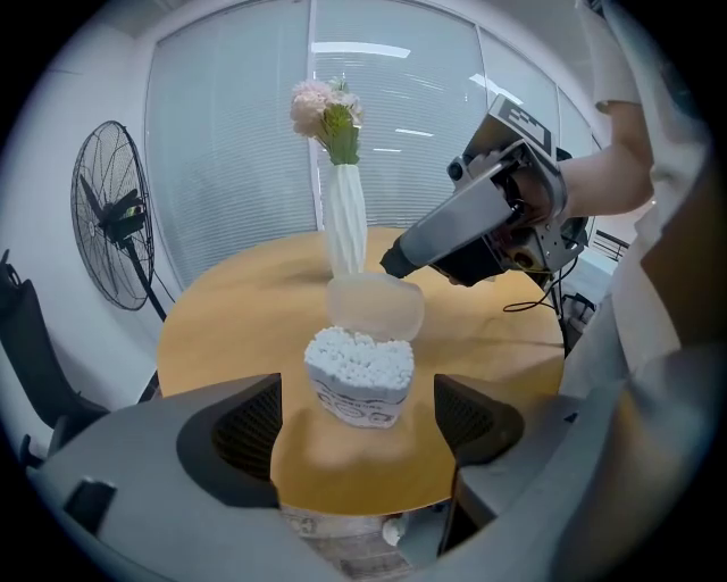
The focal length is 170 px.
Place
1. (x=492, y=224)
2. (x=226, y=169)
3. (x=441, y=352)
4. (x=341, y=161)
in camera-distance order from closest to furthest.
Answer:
(x=492, y=224) → (x=441, y=352) → (x=341, y=161) → (x=226, y=169)

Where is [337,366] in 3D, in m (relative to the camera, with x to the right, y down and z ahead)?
(-0.015, 0.045, 0.096)

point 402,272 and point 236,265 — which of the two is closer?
point 402,272

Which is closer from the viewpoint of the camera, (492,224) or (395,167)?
(492,224)

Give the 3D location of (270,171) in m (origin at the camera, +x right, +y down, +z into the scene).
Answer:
(-0.482, -0.627, 0.720)

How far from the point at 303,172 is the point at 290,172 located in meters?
0.07

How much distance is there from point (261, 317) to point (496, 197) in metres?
0.31

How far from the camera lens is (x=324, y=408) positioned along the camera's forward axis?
136 millimetres

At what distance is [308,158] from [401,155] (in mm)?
496

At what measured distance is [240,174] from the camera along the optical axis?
27.19 inches

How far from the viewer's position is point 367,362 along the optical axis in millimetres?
98

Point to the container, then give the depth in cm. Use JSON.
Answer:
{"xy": [360, 374], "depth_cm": 9.1}

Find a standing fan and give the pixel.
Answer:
[113,216]

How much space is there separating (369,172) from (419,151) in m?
0.32

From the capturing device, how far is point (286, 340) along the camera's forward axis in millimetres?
208

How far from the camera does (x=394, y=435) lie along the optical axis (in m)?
0.11

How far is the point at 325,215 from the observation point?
26.1 centimetres

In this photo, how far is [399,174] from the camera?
32.82 inches

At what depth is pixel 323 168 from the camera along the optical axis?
762 mm
